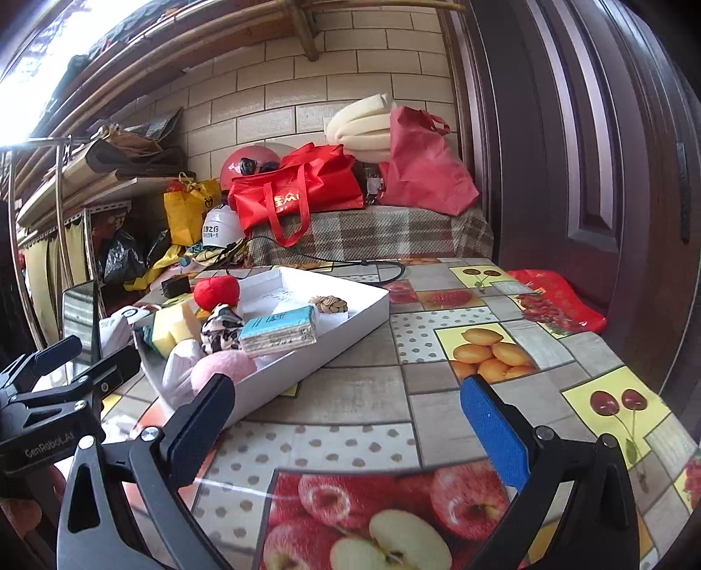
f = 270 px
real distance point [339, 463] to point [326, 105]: 115.8 cm
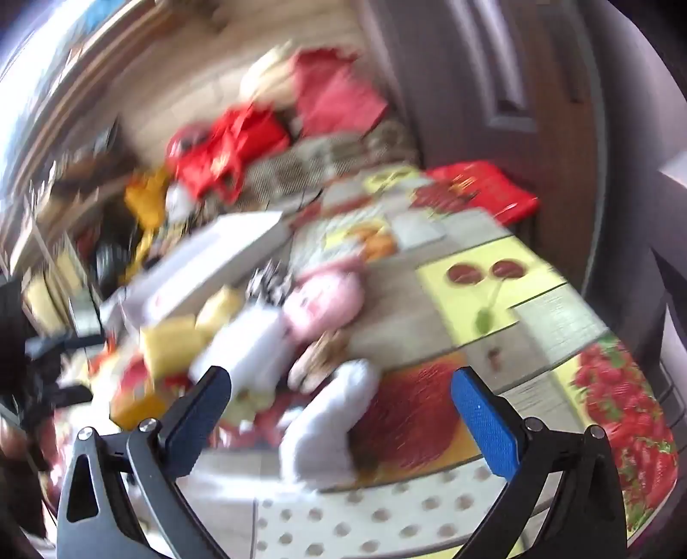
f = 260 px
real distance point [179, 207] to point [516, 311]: 109.0 cm
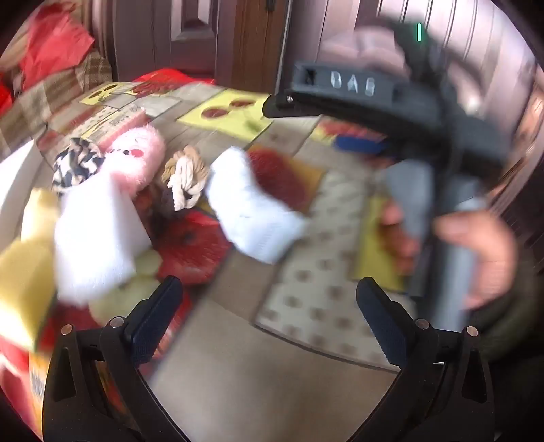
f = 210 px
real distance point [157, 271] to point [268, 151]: 15.8 cm
